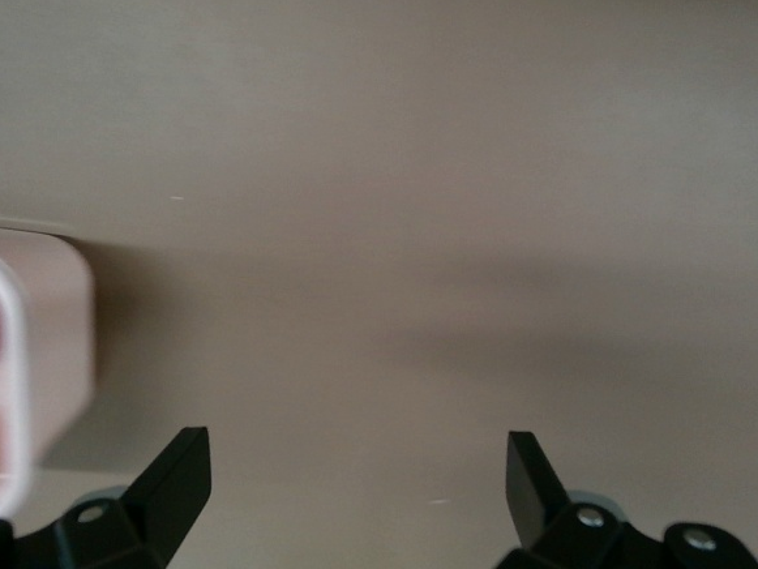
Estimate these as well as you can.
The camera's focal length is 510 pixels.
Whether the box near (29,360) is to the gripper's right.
no
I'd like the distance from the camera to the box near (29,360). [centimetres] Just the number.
37
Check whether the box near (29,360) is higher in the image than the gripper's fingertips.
yes
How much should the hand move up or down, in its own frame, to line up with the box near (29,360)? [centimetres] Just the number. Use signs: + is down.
4
